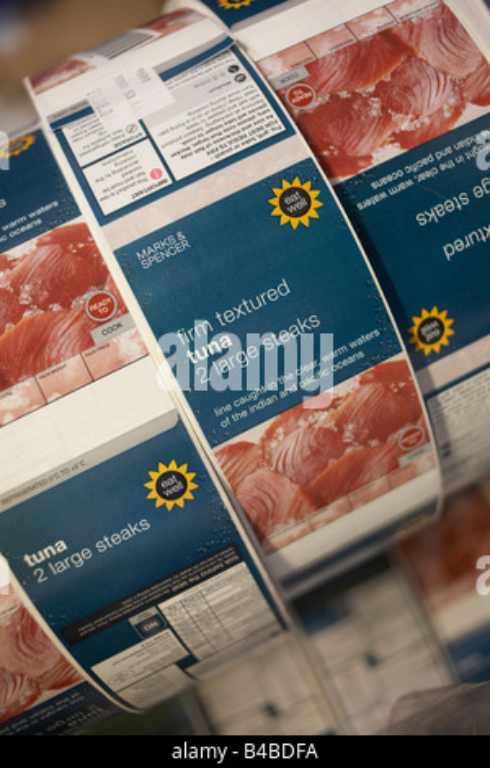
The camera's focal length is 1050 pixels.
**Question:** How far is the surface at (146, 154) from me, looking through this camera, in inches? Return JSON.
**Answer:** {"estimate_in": 19.1}

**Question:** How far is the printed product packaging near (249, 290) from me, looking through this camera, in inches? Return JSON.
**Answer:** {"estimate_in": 18.9}

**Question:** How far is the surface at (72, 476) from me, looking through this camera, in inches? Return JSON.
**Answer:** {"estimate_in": 18.8}

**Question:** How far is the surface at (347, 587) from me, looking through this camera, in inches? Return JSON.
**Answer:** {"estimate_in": 24.4}

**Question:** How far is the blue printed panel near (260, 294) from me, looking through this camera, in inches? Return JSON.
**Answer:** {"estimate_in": 19.0}

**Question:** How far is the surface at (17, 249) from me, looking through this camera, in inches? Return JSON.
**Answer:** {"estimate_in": 19.2}

